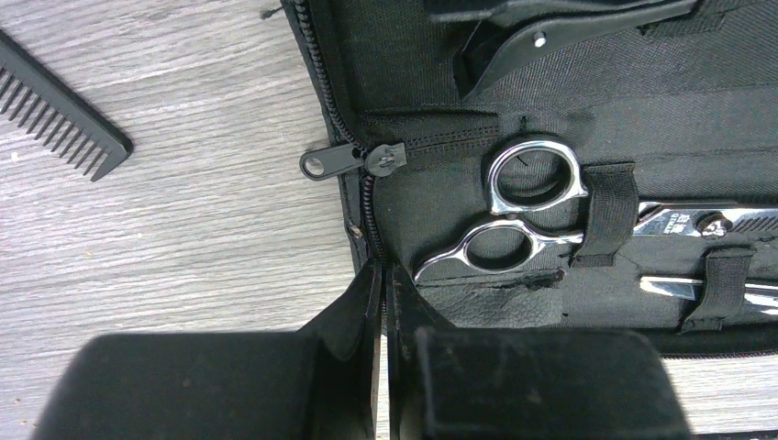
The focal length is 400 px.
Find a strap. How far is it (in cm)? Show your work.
Pixel: (608, 179)
Endpoints: (588, 213), (635, 219)
Size in pixels = √((635 - 588)² + (219 - 213)²) = 47 px
True size ≈ 1.6 cm
Distance = focal length × true size / size in pixels = 400 × 1.6 / 47 = 13.6 cm
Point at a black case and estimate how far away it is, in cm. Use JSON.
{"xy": [647, 82], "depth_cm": 10.9}
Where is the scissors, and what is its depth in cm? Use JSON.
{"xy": [704, 219], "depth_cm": 13.0}
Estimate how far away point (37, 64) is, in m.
0.117
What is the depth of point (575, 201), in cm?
13.1
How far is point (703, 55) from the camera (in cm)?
10.4
